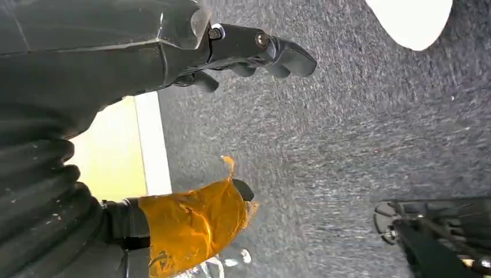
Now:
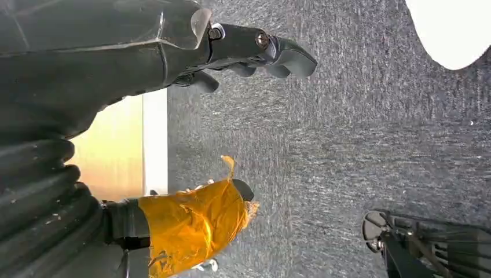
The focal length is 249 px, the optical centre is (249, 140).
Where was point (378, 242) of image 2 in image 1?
[392, 232]
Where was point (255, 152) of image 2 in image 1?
[256, 168]
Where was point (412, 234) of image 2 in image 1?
[423, 217]
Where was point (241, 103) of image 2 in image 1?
[235, 124]
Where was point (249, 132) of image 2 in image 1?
[247, 150]
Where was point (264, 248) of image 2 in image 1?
[282, 264]
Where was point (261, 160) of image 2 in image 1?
[263, 175]
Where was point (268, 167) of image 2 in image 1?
[272, 180]
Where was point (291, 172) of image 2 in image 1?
[294, 181]
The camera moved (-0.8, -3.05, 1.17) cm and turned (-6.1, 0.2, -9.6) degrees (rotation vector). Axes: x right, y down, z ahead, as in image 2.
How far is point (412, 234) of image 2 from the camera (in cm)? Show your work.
Match in image 1: (423, 217)
Lens distortion: small
Without the rotation = (423, 217) rotated by (6.1, -0.2, 9.6) degrees = (404, 215)
Shift in y = 215 − 234 = -19 px
Pixels from centre = 215 − 140 = 75 px
Depth = (focal length × move down − pixels from centre × move ahead) / shift = (249 × (-3.05) − 75 × 1.17) / (-19) = (-759.45 − 87.75) / (-19) = -847.2 / (-19) = 44.6 cm
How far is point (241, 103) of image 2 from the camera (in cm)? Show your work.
Match in image 1: (235, 124)
Lens distortion: small
Without the rotation = (235, 124) rotated by (6.1, -0.2, 9.6) degrees = (239, 95)
Shift in y = 95 − 103 = -8 px, too small to triangulate
Depth by eye ≈ 84.0 cm
